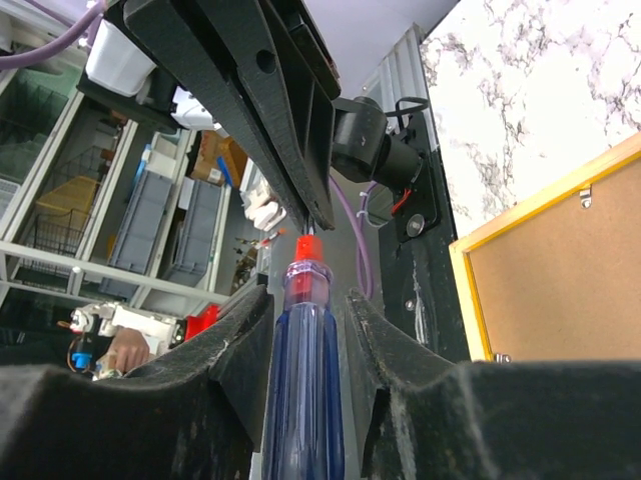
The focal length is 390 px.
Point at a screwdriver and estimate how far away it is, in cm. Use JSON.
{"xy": [303, 435], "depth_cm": 9.7}
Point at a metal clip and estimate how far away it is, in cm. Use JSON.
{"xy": [586, 194], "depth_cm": 31.3}
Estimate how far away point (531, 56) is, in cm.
42.1
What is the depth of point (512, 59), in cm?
44.3
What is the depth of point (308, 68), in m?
0.20
